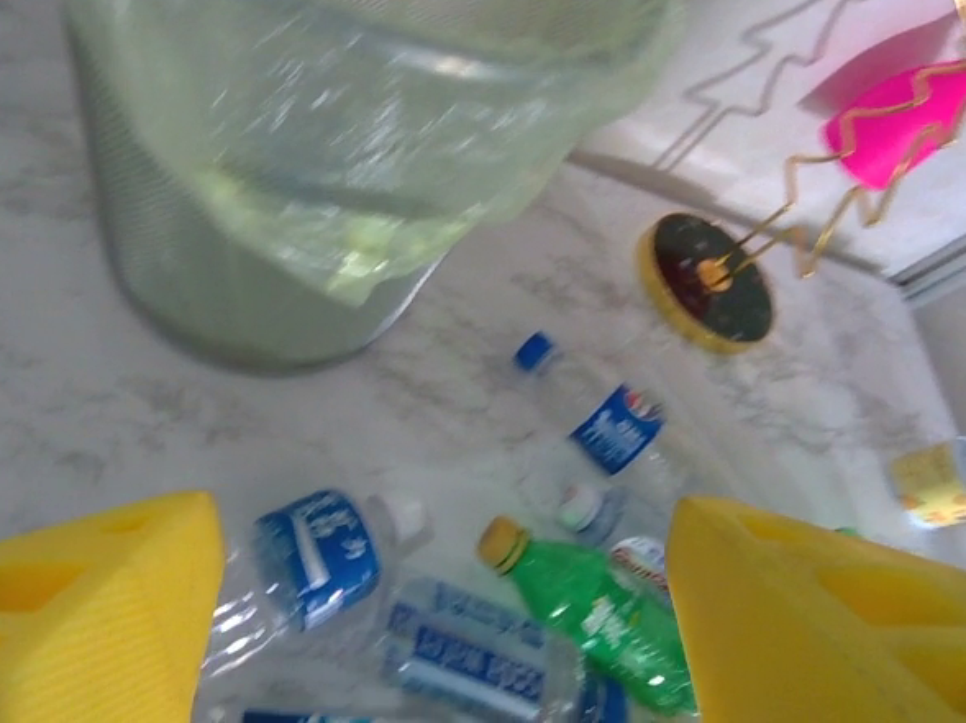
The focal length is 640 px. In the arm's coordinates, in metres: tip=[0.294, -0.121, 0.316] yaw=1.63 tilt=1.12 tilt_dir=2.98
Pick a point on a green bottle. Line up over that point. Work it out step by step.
Green bottle: pixel (569, 591)
Where the gripper would land: (207, 660)
Offset right in the image ≈ 0.192 m
Offset up in the image ≈ 0.042 m
Image right, in the arm's axes = (cos(yaw), sin(yaw)) = (cos(1.63), sin(1.63)) = (-0.059, 0.998)
Image up, in the arm's axes = (-sin(yaw), cos(yaw)) = (-0.998, -0.059)
Move = offset right · image right + offset up · image up = 0.192 · (-0.059, 0.998) + 0.042 · (-0.998, -0.059) = (-0.053, 0.189) m
Goal = tip + move = (0.294, -0.121) + (-0.053, 0.189) = (0.241, 0.068) m
Length of the move = √((-0.053)² + 0.189²) = 0.196 m
Lined up to begin with (within 0.02 m)? 0.196 ≥ 0.02, so no
